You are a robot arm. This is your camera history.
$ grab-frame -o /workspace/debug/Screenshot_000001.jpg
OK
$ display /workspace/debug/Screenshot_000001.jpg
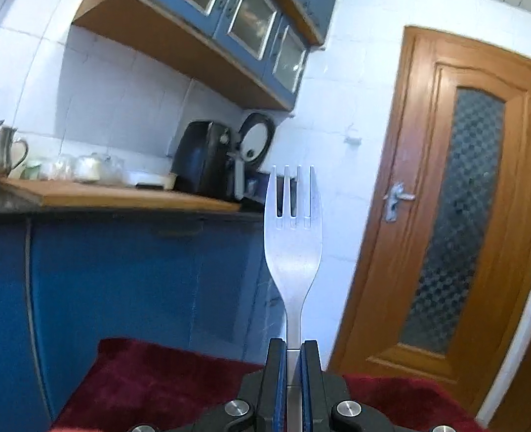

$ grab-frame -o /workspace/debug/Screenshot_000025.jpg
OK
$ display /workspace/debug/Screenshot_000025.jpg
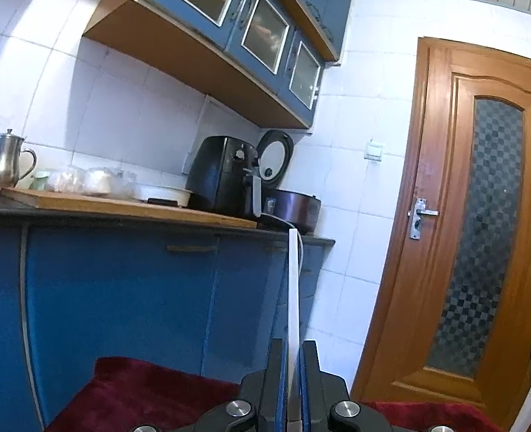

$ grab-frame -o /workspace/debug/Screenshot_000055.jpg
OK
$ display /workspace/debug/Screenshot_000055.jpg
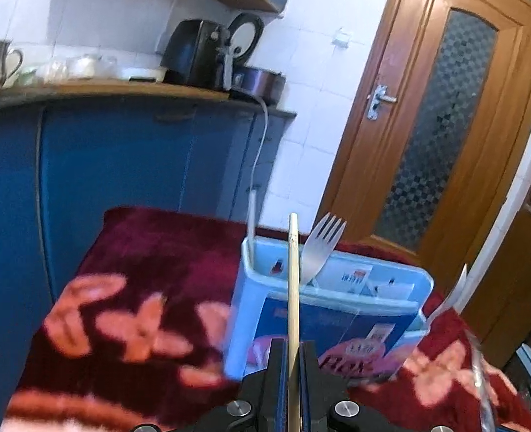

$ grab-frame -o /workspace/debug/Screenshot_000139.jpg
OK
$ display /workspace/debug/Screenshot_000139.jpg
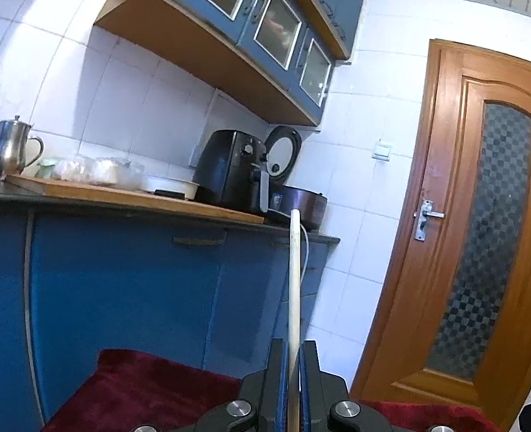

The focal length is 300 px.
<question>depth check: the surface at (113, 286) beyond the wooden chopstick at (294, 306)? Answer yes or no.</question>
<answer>yes</answer>
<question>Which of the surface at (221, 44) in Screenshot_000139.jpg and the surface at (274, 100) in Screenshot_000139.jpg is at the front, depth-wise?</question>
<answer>the surface at (221, 44) in Screenshot_000139.jpg</answer>
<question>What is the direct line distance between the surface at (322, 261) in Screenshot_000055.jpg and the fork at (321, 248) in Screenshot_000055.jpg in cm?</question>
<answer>about 1.3 cm</answer>
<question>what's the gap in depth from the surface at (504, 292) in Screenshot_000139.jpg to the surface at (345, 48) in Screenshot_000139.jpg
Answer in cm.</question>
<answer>about 41.1 cm</answer>
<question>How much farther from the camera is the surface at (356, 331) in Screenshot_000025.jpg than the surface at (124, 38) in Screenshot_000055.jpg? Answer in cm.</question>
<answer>33.6 cm</answer>
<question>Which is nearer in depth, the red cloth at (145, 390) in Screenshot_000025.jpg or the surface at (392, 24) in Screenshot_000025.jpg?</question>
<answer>the red cloth at (145, 390) in Screenshot_000025.jpg</answer>
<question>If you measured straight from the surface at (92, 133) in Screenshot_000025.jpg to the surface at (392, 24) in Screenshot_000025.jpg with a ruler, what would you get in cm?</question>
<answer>about 156.7 cm</answer>
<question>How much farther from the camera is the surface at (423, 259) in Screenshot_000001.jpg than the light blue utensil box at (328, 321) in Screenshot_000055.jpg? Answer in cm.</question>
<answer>102.1 cm</answer>
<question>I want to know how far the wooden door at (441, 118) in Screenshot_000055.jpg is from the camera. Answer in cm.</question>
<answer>about 121.9 cm</answer>
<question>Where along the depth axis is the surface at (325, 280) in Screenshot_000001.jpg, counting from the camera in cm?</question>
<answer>about 144.4 cm</answer>
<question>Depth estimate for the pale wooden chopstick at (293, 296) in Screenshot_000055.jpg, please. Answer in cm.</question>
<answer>about 12.9 cm</answer>
